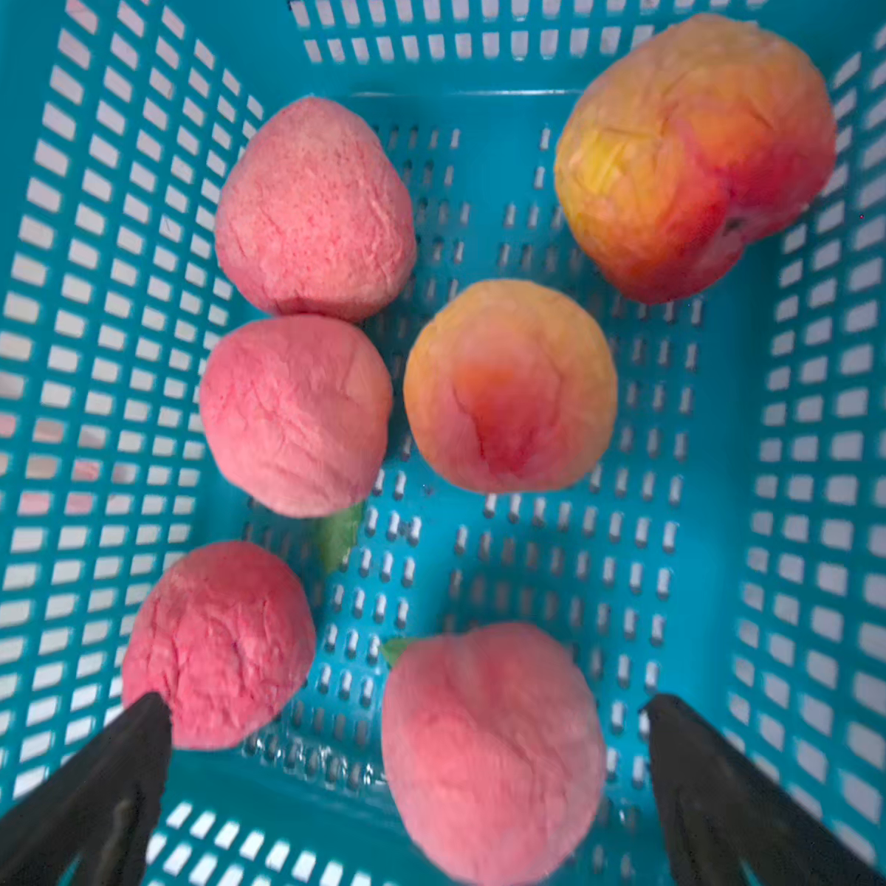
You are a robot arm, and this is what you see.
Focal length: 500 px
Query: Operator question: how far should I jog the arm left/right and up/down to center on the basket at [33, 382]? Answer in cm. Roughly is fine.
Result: 11cm to the left, 4cm up
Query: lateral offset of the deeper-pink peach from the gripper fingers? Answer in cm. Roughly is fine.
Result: 6cm to the left
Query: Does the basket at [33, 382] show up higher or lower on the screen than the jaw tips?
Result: higher
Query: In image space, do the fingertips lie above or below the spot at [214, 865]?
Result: above
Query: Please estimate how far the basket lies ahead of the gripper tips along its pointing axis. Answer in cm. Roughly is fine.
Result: about 8cm
